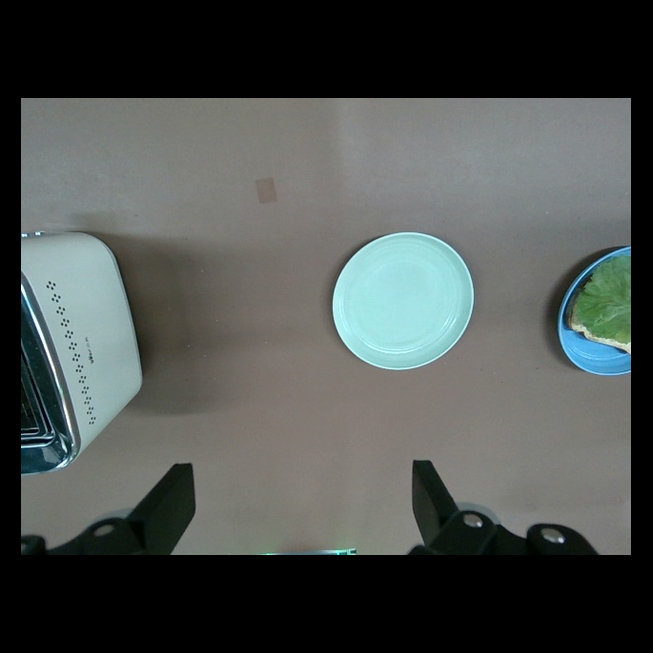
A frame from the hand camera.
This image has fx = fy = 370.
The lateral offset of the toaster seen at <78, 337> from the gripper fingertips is 26.4 centimetres left.
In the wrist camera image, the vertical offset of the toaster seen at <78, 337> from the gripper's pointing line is 3.4 centimetres up.
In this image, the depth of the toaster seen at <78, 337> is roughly 40.1 centimetres.
